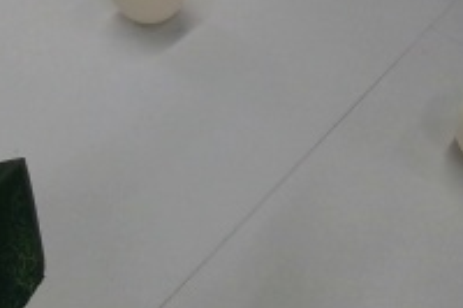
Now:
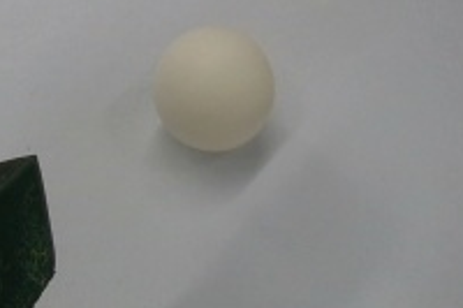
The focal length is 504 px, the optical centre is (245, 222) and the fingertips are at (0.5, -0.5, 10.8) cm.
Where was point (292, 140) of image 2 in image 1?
[207, 24]
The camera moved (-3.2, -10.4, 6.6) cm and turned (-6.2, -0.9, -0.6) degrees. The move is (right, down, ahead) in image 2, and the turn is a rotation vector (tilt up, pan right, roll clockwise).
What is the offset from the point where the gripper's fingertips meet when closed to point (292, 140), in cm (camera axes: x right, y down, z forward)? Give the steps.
Match in image 1: (207, 24)
Lens distortion: small
Corrected for the turn = (207, 24) rotated by (6.2, 0.9, 0.6) degrees = (216, -42)
Disparity in y = -42 - 140 = -182 px
Pixels from centre = -42 - 222 = -264 px
Depth = (focal length × move down - pixels from centre × move ahead) / disparity = (504 × (-10.4) - (-264) × 6.6) / (-182) = (-5241.6 - (-1742.4)) / (-182) = -3499.2 / (-182) = 19.2 cm
Right of the camera = (x - centre x) × depth / focal length = (292 - 245) × 19.2 / 504 = 1.8 cm
Down from the camera = (y - centre y) × depth / focal length = (140 - 222) × 19.2 / 504 = -3.1 cm
From the fingertips = (right, down, depth) - fingertips = (1.8, -3.1, 19.2) - (0.5, -0.5, 10.8) = (1.3, -2.6, 8.4) cm
Would the fingertips close on that exact spot? no
